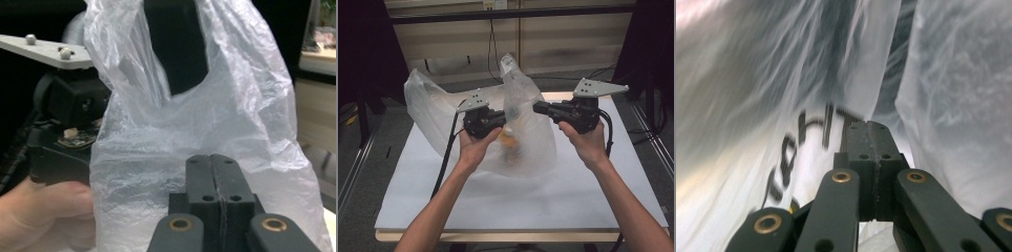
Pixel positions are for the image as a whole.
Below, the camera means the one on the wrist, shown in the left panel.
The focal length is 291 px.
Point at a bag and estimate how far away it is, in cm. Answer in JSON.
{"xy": [202, 114], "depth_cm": 15.0}
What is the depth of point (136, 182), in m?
0.133
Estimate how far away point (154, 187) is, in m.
0.132
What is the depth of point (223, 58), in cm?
14.8
